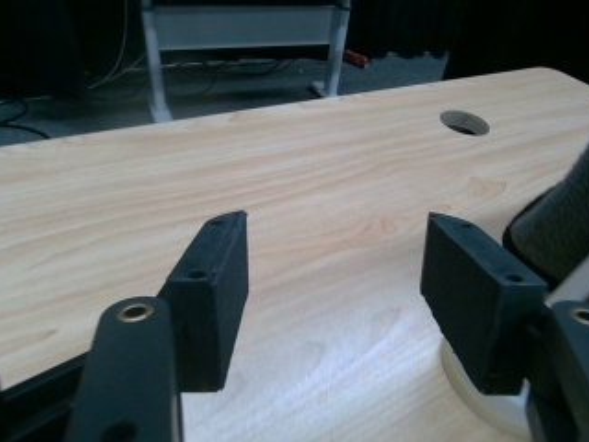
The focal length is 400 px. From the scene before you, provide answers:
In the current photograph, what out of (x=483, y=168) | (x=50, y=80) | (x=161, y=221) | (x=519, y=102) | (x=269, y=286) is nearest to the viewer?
(x=269, y=286)

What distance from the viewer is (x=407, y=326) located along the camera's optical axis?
21.6 cm

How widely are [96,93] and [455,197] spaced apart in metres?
1.660

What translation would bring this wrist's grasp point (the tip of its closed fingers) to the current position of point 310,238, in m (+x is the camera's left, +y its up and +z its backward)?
(0.001, -0.004, -0.145)

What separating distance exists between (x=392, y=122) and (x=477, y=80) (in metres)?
0.184

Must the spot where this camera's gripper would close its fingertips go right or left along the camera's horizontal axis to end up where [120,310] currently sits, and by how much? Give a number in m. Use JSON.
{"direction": "left", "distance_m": 0.040}

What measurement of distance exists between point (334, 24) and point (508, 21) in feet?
2.110

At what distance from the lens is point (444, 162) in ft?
1.114

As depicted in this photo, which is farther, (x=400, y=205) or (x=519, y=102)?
(x=519, y=102)

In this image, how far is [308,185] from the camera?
11.77 inches

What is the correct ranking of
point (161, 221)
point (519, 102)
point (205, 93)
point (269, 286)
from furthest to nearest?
point (205, 93) → point (519, 102) → point (161, 221) → point (269, 286)

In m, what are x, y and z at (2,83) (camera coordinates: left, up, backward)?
(1.070, 0.503, -1.467)

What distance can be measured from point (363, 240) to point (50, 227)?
0.194 metres

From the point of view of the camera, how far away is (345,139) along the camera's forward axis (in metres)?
0.351

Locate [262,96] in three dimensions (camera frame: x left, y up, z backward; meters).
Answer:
(0.138, 0.536, -1.726)

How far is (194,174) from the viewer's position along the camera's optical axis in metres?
0.295

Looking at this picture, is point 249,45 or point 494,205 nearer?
point 494,205

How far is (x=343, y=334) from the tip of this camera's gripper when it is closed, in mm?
110

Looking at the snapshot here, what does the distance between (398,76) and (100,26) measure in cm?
140.9

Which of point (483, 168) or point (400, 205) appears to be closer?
point (400, 205)

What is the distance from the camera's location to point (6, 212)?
24.8 centimetres

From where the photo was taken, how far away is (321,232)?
0.860 ft

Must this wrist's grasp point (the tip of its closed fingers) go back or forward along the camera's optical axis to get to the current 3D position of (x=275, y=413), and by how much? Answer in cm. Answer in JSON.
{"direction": "forward", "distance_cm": 6.3}

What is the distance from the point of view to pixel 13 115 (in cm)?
142.5

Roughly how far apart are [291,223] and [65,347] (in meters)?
0.144

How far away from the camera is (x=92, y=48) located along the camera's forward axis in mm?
1577

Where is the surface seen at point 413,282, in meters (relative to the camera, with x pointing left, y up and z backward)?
(-0.072, -0.037, -0.239)
